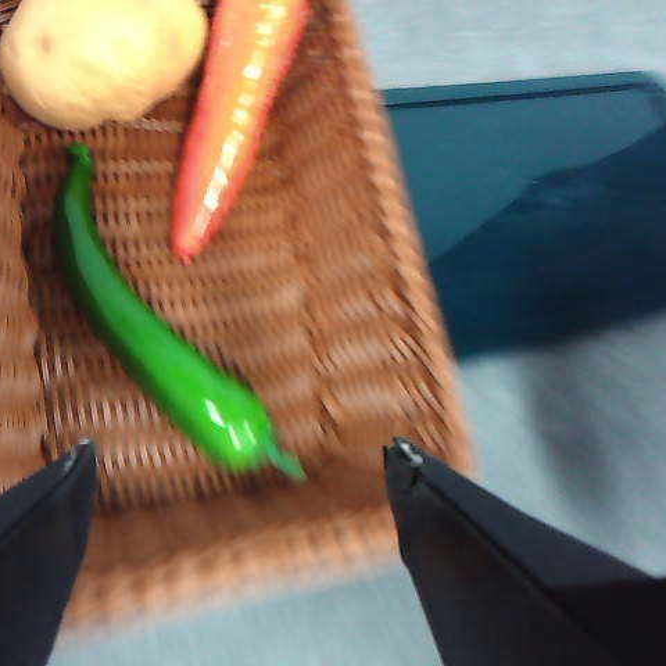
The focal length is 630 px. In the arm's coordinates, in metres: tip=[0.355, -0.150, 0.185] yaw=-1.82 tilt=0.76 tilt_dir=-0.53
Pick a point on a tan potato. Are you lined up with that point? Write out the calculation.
Tan potato: at (101, 57)
Where the gripper would land if lowered vertically: (162, 529)
Offset right in the image ~ -0.037 m
Offset up in the image ~ 0.188 m
Image right, in the arm's axes = (cos(yaw), sin(yaw)) = (cos(-1.82), sin(-1.82)) = (-0.247, -0.969)
Image up, in the arm's axes = (-sin(yaw), cos(yaw)) = (0.969, -0.247)
Move = offset right * image right + offset up * image up = -0.037 * (-0.247, -0.969) + 0.188 * (0.969, -0.247) = (0.191, -0.011) m
New position = tip + move = (0.355, -0.150) + (0.191, -0.011) = (0.546, -0.161) m
Distance to move = sqrt(0.191**2 + (-0.011)**2) = 0.191 m
Lined up (within 0.02 m)? 0.191 >= 0.02, so no
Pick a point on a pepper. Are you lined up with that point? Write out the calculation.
Pepper: at (153, 348)
Where the gripper would land if lowered vertically: (162, 529)
Offset right in the image ~ -0.008 m
Offset up in the image ~ 0.070 m
Image right, in the arm's axes = (cos(yaw), sin(yaw)) = (cos(-1.82), sin(-1.82)) = (-0.247, -0.969)
Image up, in the arm's axes = (-sin(yaw), cos(yaw)) = (0.969, -0.247)
Move = offset right * image right + offset up * image up = -0.008 * (-0.247, -0.969) + 0.070 * (0.969, -0.247) = (0.070, -0.010) m
New position = tip + move = (0.355, -0.150) + (0.070, -0.010) = (0.425, -0.160) m
Distance to move = sqrt(0.070**2 + (-0.010)**2) = 0.071 m
Lined up (within 0.02 m)? 0.071 >= 0.02, so no
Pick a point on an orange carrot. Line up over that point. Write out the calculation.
Orange carrot: at (233, 117)
Where the gripper would land if lowered vertically: (162, 529)
Offset right in the image ~ 0.022 m
Offset up in the image ~ 0.178 m
Image right, in the arm's axes = (cos(yaw), sin(yaw)) = (cos(-1.82), sin(-1.82)) = (-0.247, -0.969)
Image up, in the arm's axes = (-sin(yaw), cos(yaw)) = (0.969, -0.247)
Move = offset right * image right + offset up * image up = 0.022 * (-0.247, -0.969) + 0.178 * (0.969, -0.247) = (0.167, -0.065) m
New position = tip + move = (0.355, -0.150) + (0.167, -0.065) = (0.522, -0.215) m
Distance to move = sqrt(0.167**2 + (-0.065)**2) = 0.179 m
Lined up to begin with (within 0.02 m)? 0.179 >= 0.02, so no
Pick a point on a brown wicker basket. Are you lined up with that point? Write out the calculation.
Brown wicker basket: at (386, 297)
Where the gripper would land if lowered vertically: (162, 529)
Offset right in the image ~ 0.092 m
Offset up in the image ~ 0.097 m
Image right, in the arm's axes = (cos(yaw), sin(yaw)) = (cos(-1.82), sin(-1.82)) = (-0.247, -0.969)
Image up, in the arm's axes = (-sin(yaw), cos(yaw)) = (0.969, -0.247)
Move = offset right * image right + offset up * image up = 0.092 * (-0.247, -0.969) + 0.097 * (0.969, -0.247) = (0.071, -0.113) m
New position = tip + move = (0.355, -0.150) + (0.071, -0.113) = (0.426, -0.263) m
Distance to move = sqrt(0.071**2 + (-0.113)**2) = 0.133 m
Lined up (within 0.02 m)? 0.133 >= 0.02, so no
